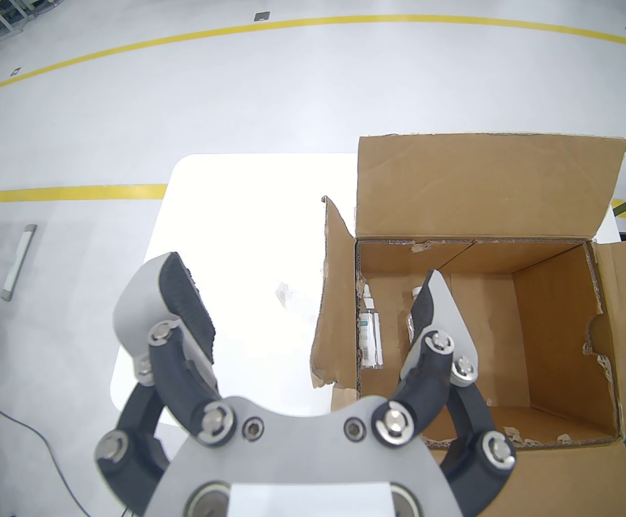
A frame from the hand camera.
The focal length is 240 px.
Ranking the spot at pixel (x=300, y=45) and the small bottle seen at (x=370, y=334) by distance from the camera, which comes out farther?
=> the spot at pixel (x=300, y=45)
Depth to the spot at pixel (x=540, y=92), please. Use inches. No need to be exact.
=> 51in
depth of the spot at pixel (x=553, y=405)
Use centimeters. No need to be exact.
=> 32cm
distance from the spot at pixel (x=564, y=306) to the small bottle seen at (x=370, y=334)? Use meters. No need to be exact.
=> 0.28m
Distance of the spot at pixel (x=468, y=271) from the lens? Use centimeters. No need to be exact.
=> 43cm
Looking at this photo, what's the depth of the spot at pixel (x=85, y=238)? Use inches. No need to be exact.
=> 50in
